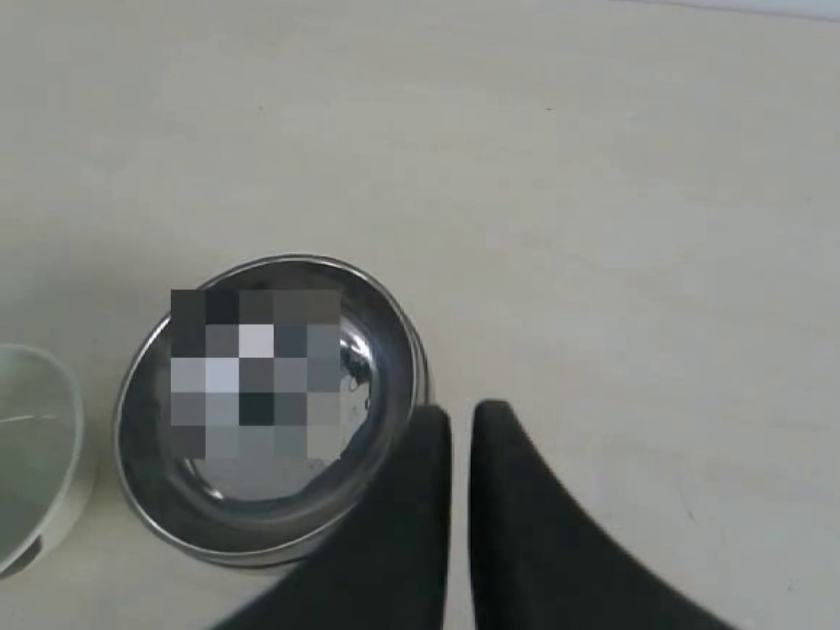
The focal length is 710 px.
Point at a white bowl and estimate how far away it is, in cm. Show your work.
Location: (47, 454)
Opposite edges: (47, 354), (47, 552)
Size in pixels = 552 - 354 = 198 px
Real size ~ 11.2 cm
Depth = focal length * real size / size in pixels = 710 * 11.2 / 198 = 40.2 cm
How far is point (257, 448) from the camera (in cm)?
36.4
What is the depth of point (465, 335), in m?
0.406
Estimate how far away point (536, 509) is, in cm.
8.4
